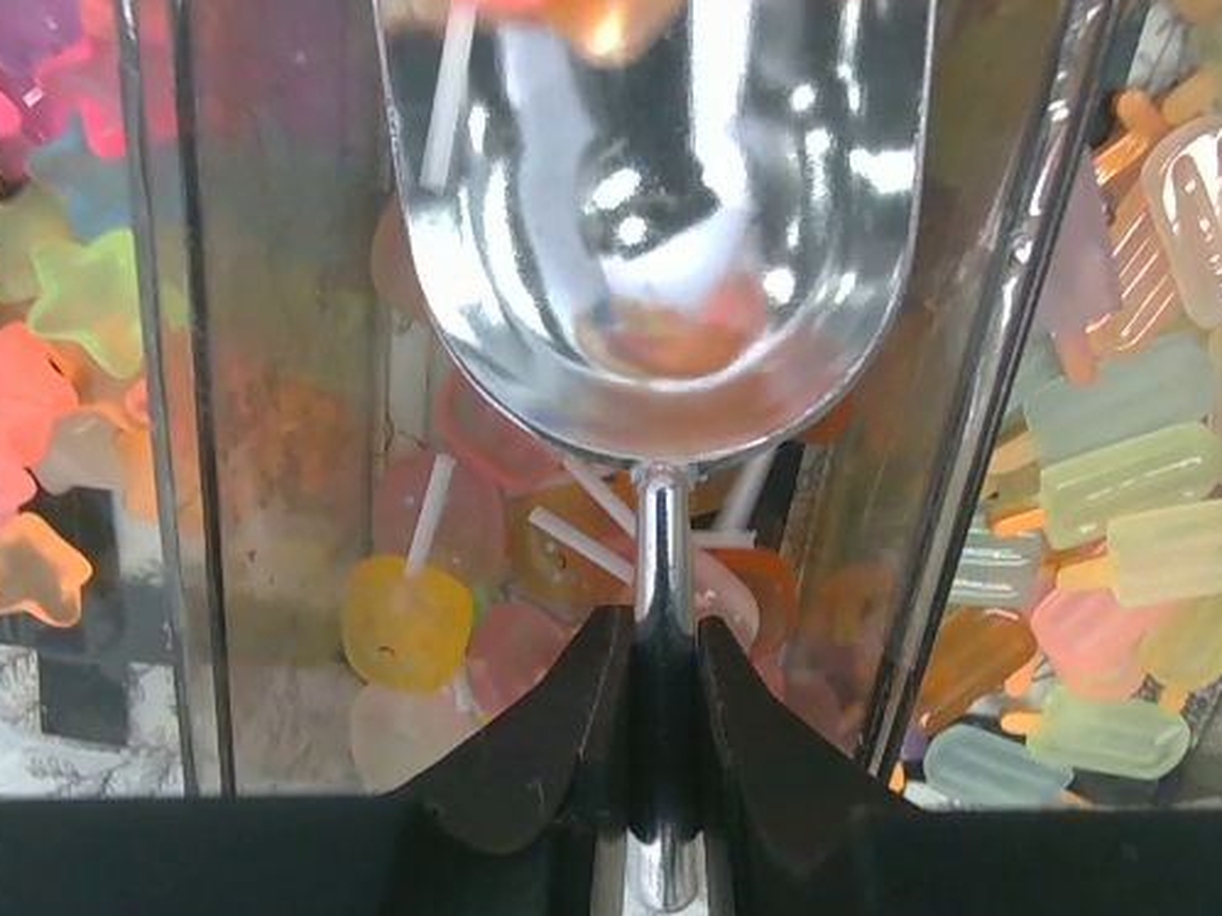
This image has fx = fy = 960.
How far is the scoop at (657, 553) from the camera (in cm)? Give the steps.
Real size: about 10.5 cm
Endpoints: (655, 43), (660, 908)
Size in pixels = sqrt((660 - 655)^2 + (908 - 43)^2) = 865 px
Distance = focal length * real size / size in pixels = 960 * 10.5 / 865 = 11.7 cm
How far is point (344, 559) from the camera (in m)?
0.154
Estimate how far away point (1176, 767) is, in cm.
18.4
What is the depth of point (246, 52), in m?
0.129
